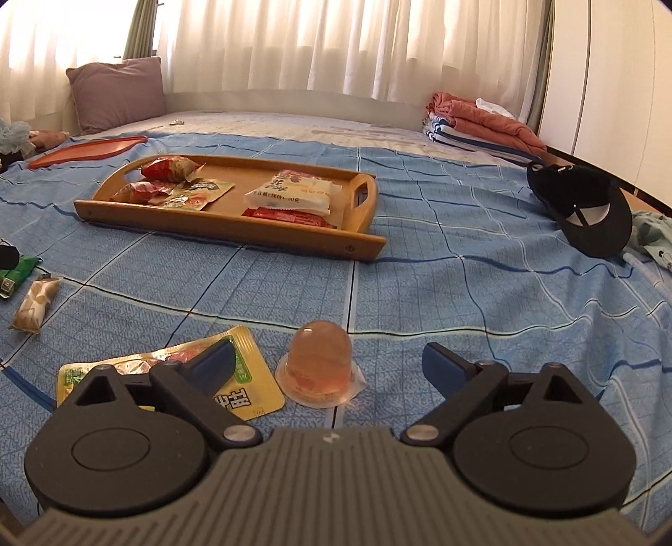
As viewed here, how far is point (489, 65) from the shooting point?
4.253 ft

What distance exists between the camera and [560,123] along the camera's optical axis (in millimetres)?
1031

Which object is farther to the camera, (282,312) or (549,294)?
(549,294)

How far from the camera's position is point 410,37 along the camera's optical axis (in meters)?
1.270

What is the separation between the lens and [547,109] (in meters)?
1.147

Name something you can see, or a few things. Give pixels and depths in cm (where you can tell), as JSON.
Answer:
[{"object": "pink jelly cup", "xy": [321, 363], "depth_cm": 15.4}, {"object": "wooden tray", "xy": [235, 233], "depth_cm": 28.8}, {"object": "small beige snack bar", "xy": [35, 304]}, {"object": "yellow packet", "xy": [248, 390], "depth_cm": 15.1}, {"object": "black cap", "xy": [588, 209], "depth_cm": 51.0}, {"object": "green packet", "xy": [15, 275]}]

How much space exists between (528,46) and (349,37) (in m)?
1.026

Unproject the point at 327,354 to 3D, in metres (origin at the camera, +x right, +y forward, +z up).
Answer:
(-0.002, 0.153, -0.043)

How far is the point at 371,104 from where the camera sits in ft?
4.885

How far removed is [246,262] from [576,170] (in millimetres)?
622

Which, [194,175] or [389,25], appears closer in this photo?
[194,175]

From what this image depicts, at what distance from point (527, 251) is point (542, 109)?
4.842ft

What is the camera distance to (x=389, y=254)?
305 mm

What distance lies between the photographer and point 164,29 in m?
1.264

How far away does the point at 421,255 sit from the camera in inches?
12.22

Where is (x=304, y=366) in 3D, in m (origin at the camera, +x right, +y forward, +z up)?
(-0.014, 0.157, -0.051)

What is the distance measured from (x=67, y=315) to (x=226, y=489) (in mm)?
218

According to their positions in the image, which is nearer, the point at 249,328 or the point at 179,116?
the point at 249,328
